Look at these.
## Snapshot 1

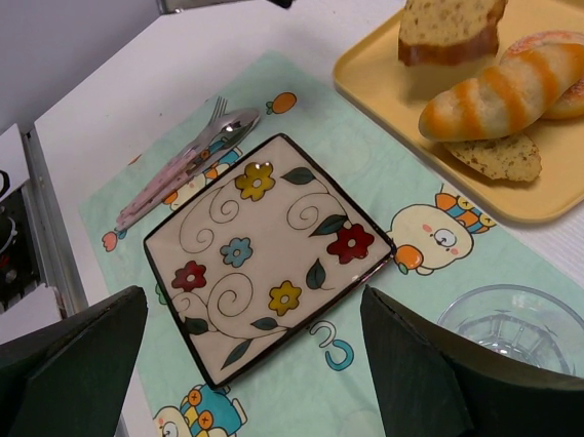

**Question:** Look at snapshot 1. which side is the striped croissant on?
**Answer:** right

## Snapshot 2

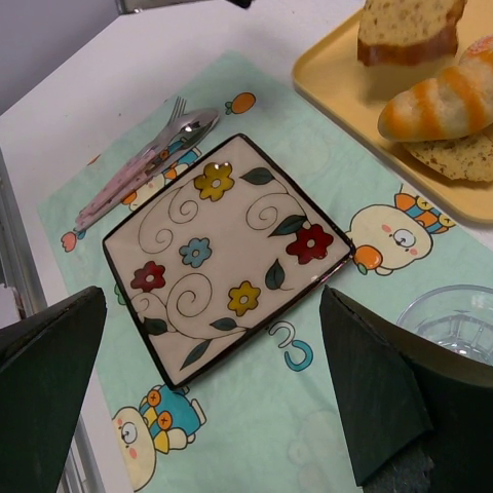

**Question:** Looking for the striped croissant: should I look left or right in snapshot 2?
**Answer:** right

